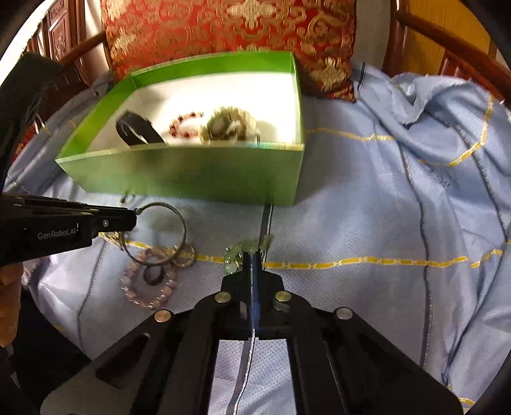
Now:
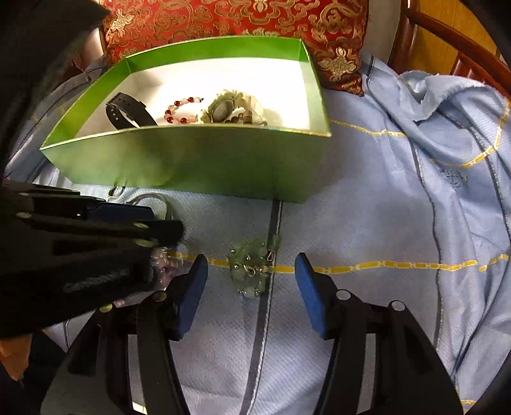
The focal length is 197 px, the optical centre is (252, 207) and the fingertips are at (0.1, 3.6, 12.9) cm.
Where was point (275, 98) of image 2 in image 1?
[269, 110]
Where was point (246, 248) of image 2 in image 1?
[238, 246]
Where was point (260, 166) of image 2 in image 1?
[251, 177]
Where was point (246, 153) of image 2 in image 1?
[237, 166]
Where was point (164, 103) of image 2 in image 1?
[169, 117]
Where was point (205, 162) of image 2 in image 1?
[204, 175]
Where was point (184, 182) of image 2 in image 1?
[188, 191]
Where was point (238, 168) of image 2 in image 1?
[232, 178]
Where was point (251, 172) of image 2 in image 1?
[243, 182]
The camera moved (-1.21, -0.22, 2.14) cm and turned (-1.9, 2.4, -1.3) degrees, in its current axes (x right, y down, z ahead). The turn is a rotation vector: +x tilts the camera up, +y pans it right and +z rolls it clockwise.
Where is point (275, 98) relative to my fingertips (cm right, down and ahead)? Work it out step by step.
Same point in image 1: (269, 110)
Lens distortion: significant, but it mostly cancels in the depth
With the camera's turn undone = (269, 110) rotated by (1.9, -2.4, 1.3) degrees = (263, 102)
Shift in x = 263 − 275 = -12 px
Pixels from centre = 263 − 252 = 11 px
Depth = (focal length × move right − pixels from centre × move ahead) ÷ shift = (197 × (-1.21) − 11 × 2.14) ÷ (-12) = (-238.37 − 23.54) ÷ (-12) = -261.91 ÷ (-12) = 21.8 cm
Right of the camera ≈ 2.8 cm
Down from the camera ≈ -13.7 cm
Offset = (right, down, depth) − fingertips = (2.8, -13.7, 21.8) − (0.1, 3.6, 12.9) = (2.7, -17.3, 8.9) cm
Would the fingertips close on that exact spot? no
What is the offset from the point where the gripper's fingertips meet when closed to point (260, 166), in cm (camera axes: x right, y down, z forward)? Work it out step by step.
Same point in image 1: (251, 177)
Lens distortion: small
With the camera's turn undone = (251, 177) rotated by (1.9, -2.4, 1.3) degrees = (243, 170)
Shift in x = 243 − 260 = -17 px
Pixels from centre = 243 − 252 = -9 px
Depth = (focal length × move right − pixels from centre × move ahead) ÷ shift = (197 × (-1.21) − (-9) × 2.14) ÷ (-17) = (-238.37 − (-19.26)) ÷ (-17) = -219.11 ÷ (-17) = 12.9 cm
Right of the camera = (x − centre x) × depth ÷ focal length = (260 − 252) × 12.9 ÷ 197 = 0.5 cm
Down from the camera = (y − centre y) × depth ÷ focal length = (166 − 207) × 12.9 ÷ 197 = -2.7 cm
Offset = (right, down, depth) − fingertips = (0.5, -2.7, 12.9) − (0.1, 3.6, 12.9) = (0.4, -6.3, 0.0) cm
Would the fingertips close on that exact spot? no
